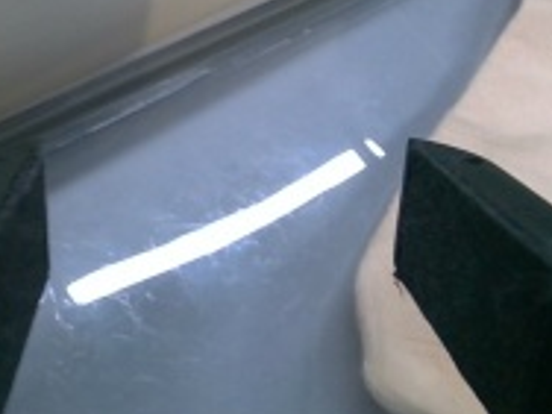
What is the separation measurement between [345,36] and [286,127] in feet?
0.129

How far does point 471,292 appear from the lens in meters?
0.088

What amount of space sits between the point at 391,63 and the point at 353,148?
3.4cm

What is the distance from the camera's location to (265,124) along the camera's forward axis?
16.6cm

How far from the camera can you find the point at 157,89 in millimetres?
162

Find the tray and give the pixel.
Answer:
(242,86)

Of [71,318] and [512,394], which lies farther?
[71,318]

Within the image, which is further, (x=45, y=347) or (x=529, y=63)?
(x=529, y=63)

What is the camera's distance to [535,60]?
183mm

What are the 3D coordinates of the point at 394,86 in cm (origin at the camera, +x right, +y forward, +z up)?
(3.2, 18.2, 3.4)

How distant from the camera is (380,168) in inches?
6.59

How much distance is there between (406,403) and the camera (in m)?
0.129

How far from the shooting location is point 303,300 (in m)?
0.145

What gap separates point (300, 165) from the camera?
0.162 metres

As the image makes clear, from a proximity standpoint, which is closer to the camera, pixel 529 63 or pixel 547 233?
pixel 547 233

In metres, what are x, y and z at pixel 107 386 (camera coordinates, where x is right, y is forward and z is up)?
(-0.034, 0.126, -0.035)

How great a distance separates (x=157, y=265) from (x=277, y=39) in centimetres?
7.8

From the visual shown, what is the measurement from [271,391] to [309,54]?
9.4 centimetres
